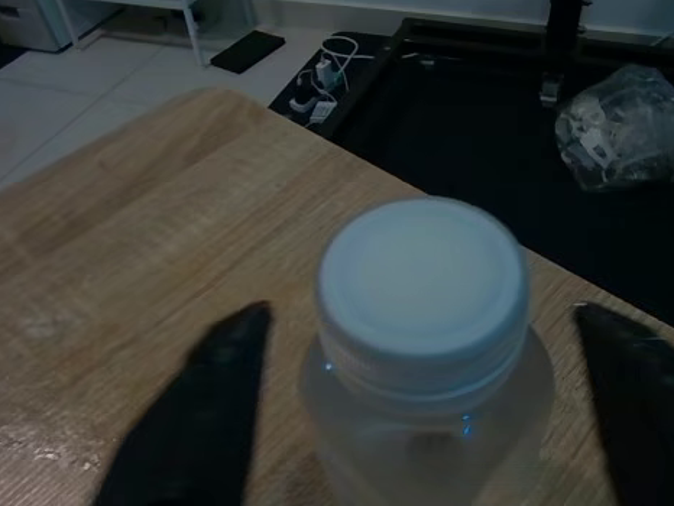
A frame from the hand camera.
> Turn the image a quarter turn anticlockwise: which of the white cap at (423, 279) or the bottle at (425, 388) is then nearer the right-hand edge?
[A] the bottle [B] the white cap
[A]
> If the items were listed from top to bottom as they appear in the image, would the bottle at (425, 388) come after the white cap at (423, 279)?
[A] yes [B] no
[A]
